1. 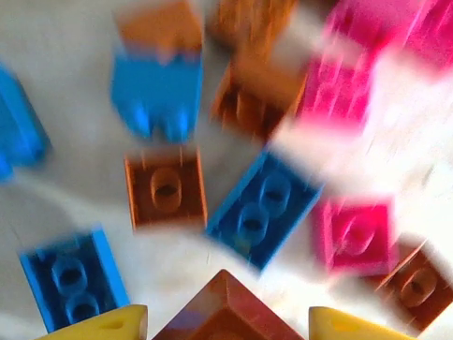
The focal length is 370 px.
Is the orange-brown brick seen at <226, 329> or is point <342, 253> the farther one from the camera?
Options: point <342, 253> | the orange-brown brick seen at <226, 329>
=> point <342, 253>
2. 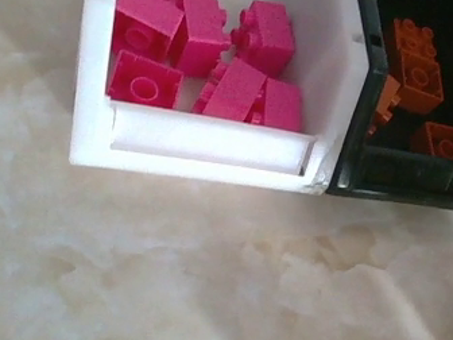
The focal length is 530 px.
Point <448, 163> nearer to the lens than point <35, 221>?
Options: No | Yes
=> No
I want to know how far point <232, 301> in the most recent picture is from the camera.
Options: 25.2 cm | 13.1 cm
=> 25.2 cm
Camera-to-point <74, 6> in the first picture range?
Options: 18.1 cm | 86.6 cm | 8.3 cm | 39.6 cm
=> 18.1 cm
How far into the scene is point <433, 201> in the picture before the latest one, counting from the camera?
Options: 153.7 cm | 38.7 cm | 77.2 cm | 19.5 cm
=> 19.5 cm
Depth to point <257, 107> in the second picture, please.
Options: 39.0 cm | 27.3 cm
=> 27.3 cm
